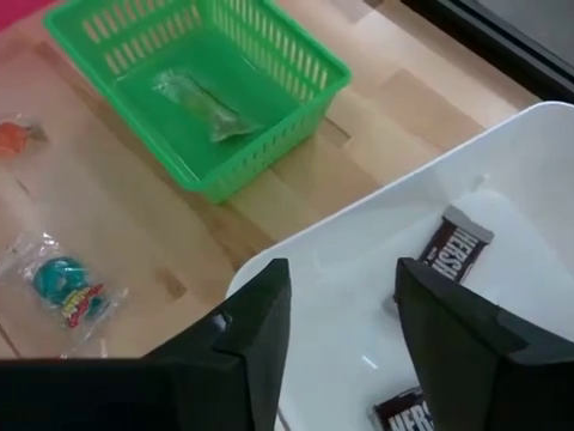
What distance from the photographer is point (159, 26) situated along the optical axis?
0.913 feet

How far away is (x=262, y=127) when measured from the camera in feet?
0.87

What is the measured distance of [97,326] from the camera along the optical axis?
0.740 feet

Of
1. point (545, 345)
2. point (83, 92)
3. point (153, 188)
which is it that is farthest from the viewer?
point (83, 92)

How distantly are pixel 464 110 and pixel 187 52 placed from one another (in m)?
0.21

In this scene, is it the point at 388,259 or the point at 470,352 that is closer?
the point at 470,352

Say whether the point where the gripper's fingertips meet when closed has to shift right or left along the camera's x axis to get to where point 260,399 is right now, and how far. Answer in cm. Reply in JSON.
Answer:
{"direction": "left", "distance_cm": 2.4}

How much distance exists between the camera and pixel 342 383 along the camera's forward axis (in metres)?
0.21

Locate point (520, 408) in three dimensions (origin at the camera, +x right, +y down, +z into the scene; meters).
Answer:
(0.033, 0.027, 0.052)

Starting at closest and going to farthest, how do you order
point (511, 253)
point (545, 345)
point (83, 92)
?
point (545, 345) < point (511, 253) < point (83, 92)

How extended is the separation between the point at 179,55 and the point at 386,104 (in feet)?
0.51

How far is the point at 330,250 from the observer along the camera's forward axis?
0.664 feet

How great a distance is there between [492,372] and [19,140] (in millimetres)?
304

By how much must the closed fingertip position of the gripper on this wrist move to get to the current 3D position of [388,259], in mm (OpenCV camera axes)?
(41, 8, 120)

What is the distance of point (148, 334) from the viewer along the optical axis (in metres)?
0.22

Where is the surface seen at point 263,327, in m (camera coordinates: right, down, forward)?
(-0.004, 0.020, 0.070)

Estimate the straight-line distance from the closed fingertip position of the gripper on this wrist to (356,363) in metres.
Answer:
0.12

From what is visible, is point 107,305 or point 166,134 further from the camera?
point 166,134

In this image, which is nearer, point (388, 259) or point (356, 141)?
point (388, 259)

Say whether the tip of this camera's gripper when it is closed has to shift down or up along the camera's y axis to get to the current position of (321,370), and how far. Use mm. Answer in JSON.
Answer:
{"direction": "down", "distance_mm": 65}

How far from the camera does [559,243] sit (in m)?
0.22

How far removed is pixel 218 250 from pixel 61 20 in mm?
164

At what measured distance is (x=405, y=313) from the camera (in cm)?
9.6

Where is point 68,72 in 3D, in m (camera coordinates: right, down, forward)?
(-0.157, -0.104, 0.293)

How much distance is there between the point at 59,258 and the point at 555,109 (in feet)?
0.92

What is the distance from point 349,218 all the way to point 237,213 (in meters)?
0.10

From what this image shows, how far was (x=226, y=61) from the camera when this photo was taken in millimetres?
286
